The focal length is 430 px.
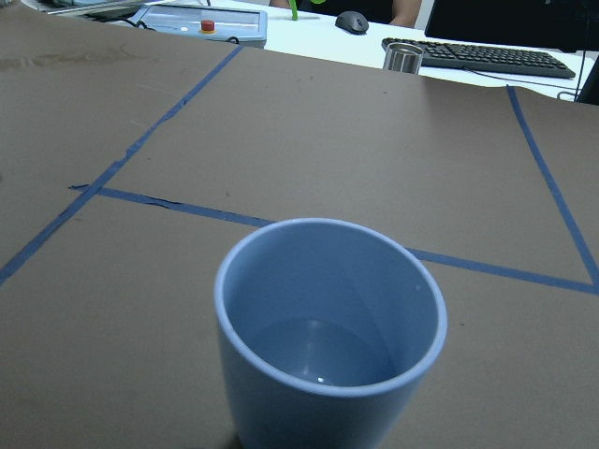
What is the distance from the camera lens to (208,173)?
38.2 cm

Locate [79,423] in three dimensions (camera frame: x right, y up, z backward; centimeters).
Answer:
(-10.5, -9.5, -20.4)

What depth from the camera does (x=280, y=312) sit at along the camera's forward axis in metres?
0.20

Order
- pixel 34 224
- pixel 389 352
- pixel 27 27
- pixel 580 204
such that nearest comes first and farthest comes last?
1. pixel 389 352
2. pixel 34 224
3. pixel 580 204
4. pixel 27 27

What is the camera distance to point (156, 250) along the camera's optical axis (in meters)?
0.30

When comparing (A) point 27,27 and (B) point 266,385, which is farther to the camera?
(A) point 27,27

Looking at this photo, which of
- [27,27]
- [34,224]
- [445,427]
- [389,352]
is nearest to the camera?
[389,352]

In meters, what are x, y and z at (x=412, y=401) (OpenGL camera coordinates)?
(0.060, -0.095, -0.231)

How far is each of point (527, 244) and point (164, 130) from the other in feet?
1.15

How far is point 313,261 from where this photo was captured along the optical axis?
0.601 ft

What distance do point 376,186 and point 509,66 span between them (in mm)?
823

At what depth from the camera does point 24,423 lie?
0.20m

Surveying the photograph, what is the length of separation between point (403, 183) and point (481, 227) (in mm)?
80

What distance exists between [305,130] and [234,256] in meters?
0.33

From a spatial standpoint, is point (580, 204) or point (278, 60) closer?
point (580, 204)

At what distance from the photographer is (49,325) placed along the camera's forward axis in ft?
0.80

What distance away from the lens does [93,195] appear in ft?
1.12

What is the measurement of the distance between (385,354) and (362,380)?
0.03 m

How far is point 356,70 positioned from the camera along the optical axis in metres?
0.63

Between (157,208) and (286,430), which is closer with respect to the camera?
(286,430)

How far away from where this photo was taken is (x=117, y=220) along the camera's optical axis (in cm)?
32.0

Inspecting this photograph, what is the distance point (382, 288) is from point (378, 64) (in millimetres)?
886

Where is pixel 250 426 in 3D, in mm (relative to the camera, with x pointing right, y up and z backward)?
(-17, -71, -150)
